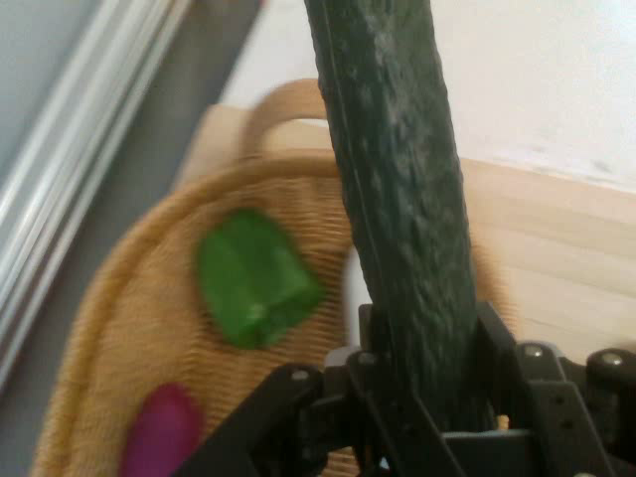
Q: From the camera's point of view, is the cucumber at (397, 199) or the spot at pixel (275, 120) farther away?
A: the spot at pixel (275, 120)
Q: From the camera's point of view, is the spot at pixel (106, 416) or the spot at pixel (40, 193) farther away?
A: the spot at pixel (40, 193)
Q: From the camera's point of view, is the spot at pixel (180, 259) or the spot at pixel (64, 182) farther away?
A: the spot at pixel (64, 182)
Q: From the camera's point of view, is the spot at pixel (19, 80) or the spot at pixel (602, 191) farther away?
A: the spot at pixel (19, 80)
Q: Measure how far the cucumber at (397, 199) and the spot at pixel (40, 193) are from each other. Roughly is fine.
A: 19in
